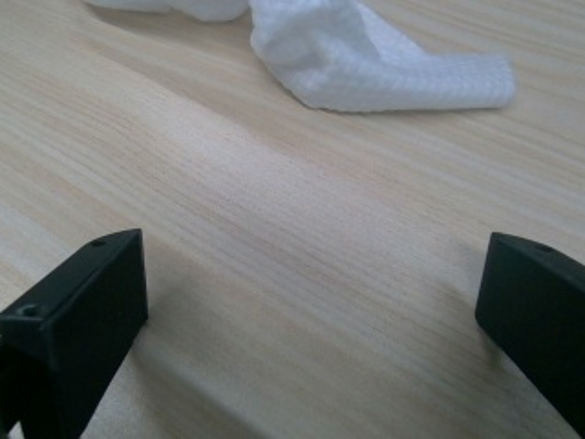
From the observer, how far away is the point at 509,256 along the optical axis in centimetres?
7.9

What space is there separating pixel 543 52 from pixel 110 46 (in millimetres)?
163

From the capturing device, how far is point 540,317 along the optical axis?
0.07 metres

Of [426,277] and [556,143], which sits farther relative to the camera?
[556,143]

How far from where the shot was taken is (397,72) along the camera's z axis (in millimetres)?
124

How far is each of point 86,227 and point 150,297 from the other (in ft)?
0.10

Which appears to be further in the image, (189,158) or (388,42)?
(388,42)

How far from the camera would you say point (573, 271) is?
0.07m

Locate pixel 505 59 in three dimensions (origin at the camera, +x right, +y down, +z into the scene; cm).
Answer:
(7.6, -5.7, 14.5)

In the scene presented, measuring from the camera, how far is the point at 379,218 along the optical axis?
115 millimetres

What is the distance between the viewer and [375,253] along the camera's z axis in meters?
0.11

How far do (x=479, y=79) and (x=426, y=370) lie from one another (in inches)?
3.70

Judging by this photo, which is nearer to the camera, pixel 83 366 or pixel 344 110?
pixel 83 366

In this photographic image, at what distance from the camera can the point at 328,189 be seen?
0.390ft

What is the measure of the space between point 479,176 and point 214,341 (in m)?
0.09

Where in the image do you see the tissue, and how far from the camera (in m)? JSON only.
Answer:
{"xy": [359, 50], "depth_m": 0.122}

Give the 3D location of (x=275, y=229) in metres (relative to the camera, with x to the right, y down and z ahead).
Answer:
(-0.005, 0.003, 0.112)

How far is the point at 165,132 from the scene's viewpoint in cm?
12.6
